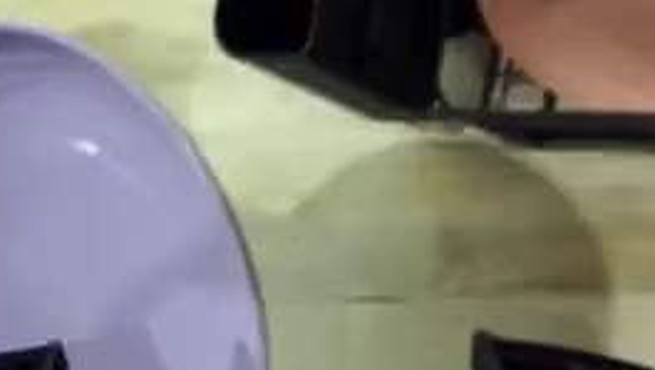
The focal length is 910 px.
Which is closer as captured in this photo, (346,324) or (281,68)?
(281,68)

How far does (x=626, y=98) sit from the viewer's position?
37.0 centimetres

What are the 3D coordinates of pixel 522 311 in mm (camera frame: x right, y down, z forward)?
(87, 57, 411)

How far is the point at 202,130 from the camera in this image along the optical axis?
53.2 cm

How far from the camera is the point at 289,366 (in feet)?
1.528

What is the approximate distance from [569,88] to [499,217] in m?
0.080

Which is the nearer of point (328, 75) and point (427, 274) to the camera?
point (328, 75)

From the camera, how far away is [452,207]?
441mm

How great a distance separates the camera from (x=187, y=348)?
26.2cm

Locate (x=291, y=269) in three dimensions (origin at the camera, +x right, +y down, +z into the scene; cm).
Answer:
(-1.9, 4.5, 47.8)

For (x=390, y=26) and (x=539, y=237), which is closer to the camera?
(x=390, y=26)

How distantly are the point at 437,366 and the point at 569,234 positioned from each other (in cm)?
8.4

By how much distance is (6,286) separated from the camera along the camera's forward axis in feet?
0.966

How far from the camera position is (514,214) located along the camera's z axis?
1.394 feet

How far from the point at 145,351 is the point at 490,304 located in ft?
0.645

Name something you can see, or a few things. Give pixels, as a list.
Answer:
- plate (68, 299)

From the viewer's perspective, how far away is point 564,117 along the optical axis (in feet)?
1.111

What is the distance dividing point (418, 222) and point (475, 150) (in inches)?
1.71
